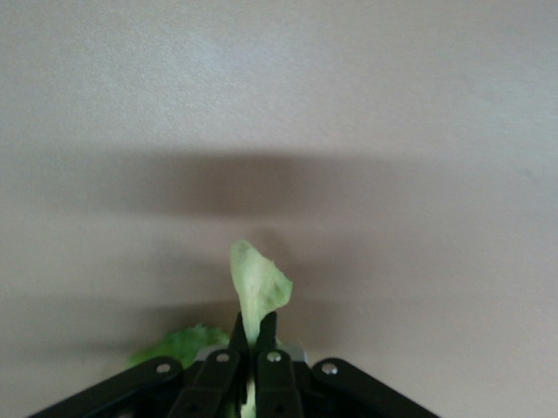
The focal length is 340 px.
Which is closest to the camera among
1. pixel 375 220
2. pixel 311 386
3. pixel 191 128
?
pixel 311 386

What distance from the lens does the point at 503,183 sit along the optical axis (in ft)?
0.574

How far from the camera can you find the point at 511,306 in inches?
7.61

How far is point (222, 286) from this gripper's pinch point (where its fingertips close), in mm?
29

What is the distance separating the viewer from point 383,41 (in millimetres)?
152

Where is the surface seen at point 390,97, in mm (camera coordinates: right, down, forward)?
(51, -53, 158)

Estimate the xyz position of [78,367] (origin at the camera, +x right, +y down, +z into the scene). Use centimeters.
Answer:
(-10.3, 8.1, 17.1)

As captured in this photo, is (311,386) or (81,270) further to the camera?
(81,270)

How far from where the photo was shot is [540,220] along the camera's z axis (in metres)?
0.183

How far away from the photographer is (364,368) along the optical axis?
19.1 cm

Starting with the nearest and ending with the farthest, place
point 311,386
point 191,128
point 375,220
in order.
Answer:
point 311,386
point 191,128
point 375,220

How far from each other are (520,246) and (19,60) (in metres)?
0.258

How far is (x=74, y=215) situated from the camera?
0.154 meters

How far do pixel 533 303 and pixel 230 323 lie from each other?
17.4 cm

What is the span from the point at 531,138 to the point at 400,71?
79 millimetres

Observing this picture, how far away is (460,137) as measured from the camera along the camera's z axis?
16.7cm

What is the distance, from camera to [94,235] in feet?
0.515

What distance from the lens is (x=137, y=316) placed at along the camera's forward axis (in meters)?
0.168

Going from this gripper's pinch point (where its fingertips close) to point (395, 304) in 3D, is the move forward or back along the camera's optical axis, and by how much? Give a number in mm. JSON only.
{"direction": "forward", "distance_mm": 20}

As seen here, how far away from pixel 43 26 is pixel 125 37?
32mm

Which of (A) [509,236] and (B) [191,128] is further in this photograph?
(A) [509,236]

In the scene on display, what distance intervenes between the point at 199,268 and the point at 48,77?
0.345ft

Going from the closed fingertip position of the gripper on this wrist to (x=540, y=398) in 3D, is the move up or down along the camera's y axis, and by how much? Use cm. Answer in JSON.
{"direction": "down", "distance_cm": 5.9}

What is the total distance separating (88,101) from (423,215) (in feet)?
0.547

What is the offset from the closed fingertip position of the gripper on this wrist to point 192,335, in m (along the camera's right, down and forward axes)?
(-0.033, 0.002, 0.001)

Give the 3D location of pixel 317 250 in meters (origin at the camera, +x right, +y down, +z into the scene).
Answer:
(0.019, 0.020, 0.171)

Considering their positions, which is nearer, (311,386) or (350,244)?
(311,386)
